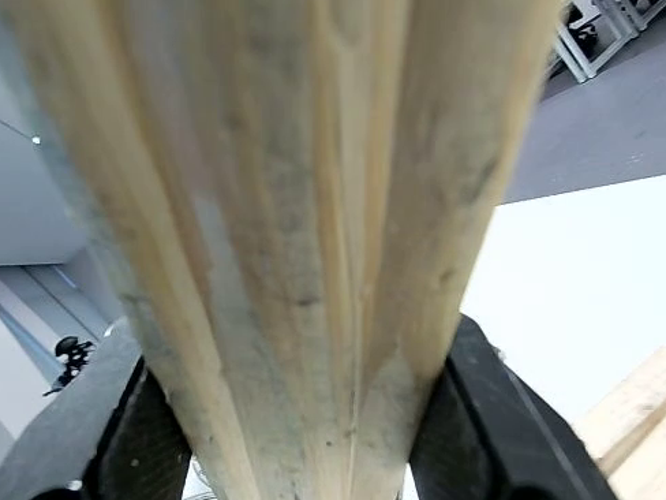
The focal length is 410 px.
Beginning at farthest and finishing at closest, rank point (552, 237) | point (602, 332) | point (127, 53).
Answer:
point (552, 237) → point (602, 332) → point (127, 53)

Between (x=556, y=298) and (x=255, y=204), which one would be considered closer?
(x=255, y=204)

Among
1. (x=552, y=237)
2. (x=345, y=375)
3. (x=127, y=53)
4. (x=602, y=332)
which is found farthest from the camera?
(x=552, y=237)

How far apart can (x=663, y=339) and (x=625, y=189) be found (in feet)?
0.93

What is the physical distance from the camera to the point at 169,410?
6.5cm

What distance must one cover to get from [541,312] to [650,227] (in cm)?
13.9

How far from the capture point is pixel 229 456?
0.07 m

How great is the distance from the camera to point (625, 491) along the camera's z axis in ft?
0.79

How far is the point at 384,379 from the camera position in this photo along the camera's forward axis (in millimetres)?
62

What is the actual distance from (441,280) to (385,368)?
0.02 m

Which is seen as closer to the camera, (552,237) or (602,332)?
(602,332)

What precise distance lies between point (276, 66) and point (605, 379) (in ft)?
1.31

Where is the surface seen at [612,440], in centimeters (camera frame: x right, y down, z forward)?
(17.9, 12.3, 27.4)

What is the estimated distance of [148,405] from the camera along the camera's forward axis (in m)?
0.06

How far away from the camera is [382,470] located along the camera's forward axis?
3.09 inches

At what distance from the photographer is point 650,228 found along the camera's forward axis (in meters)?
0.47

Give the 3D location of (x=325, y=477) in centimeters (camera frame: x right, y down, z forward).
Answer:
(-0.1, 4.4, 7.7)

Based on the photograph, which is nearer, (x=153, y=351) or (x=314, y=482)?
(x=153, y=351)

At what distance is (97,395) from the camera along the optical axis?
56 mm

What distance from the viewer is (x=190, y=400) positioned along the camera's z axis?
0.203 ft

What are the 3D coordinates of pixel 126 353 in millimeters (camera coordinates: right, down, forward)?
(-33, 17, 63)

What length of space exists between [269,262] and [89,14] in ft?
0.10

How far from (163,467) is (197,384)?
1.7cm
